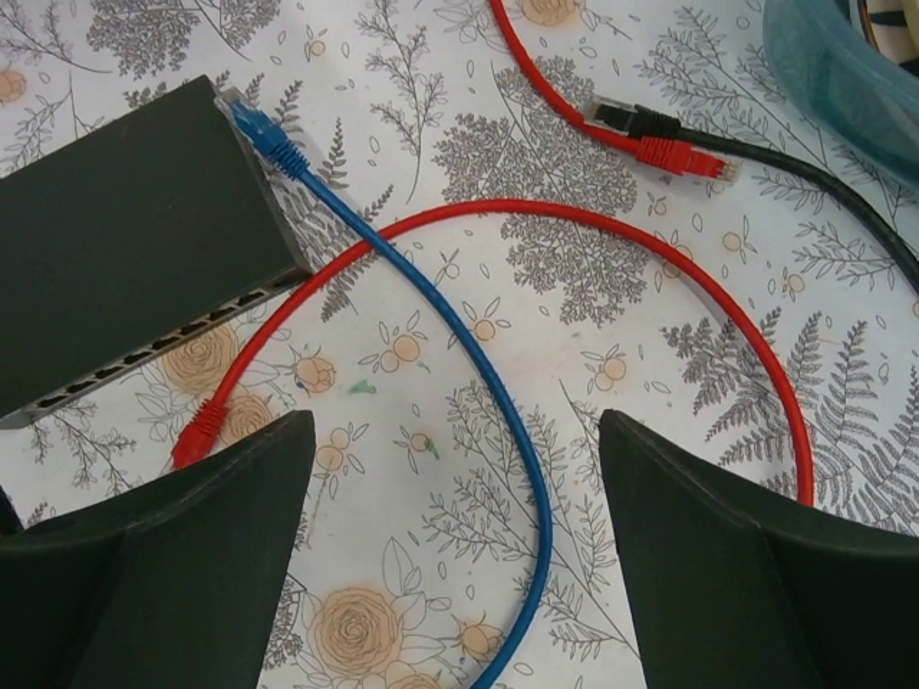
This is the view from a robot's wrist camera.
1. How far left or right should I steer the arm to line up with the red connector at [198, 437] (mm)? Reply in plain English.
The off-center distance of the red connector at [198, 437] from the gripper centerline is 115 mm left.
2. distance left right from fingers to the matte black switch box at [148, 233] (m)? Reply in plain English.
The left-right offset of the matte black switch box at [148, 233] with respect to the end effector is 0.136 m left.
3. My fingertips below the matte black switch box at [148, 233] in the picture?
Yes.
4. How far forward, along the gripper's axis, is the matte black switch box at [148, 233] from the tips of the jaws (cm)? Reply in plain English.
Measured along the approach axis, the fingertips are short of the matte black switch box at [148, 233] by 11.5 cm.
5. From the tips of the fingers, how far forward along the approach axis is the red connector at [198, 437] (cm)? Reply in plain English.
Projected onto the approach axis, the distance from the fingertips to the red connector at [198, 437] comes to 4.9 cm.
